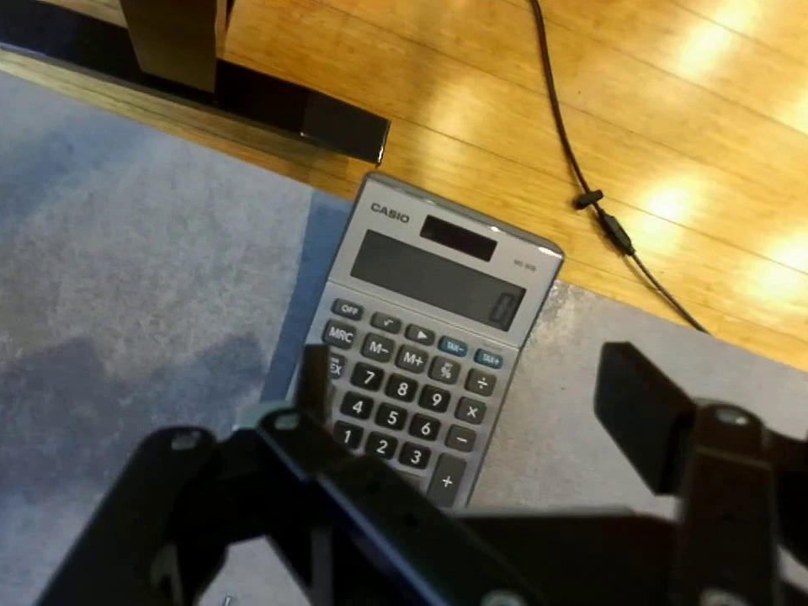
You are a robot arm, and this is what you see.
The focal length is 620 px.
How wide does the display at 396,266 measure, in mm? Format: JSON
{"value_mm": 22}
